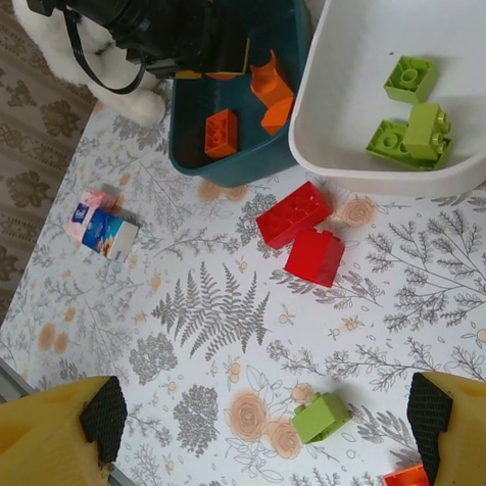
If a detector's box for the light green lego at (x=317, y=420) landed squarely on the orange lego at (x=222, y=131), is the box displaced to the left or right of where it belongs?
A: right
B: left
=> B
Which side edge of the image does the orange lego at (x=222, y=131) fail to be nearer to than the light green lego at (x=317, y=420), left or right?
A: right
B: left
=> A
